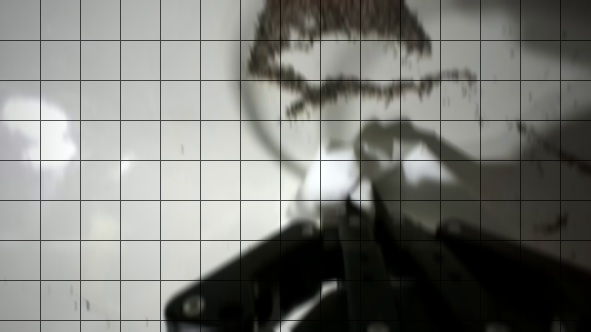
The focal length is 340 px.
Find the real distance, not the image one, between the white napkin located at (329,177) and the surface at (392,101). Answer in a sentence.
The segment joining the white napkin located at (329,177) and the surface at (392,101) has a length of 0.05 m.
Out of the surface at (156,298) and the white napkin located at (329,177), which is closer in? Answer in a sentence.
Of the surface at (156,298) and the white napkin located at (329,177), the lower depth value goes to the white napkin located at (329,177).
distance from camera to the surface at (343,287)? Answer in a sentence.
The surface at (343,287) has a depth from the camera of 0.09 m.
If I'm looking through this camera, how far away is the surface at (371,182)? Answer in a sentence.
The distance from the camera to the surface at (371,182) is 0.15 m.
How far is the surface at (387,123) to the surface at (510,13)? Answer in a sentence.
distance from the surface at (387,123) to the surface at (510,13) is roughly 0.07 m
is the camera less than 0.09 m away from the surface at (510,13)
no
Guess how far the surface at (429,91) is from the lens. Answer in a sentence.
In this image, the depth of the surface at (429,91) is roughly 0.16 m.
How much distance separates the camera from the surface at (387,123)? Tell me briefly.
The surface at (387,123) is at a depth of 0.16 m.
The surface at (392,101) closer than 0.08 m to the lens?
no
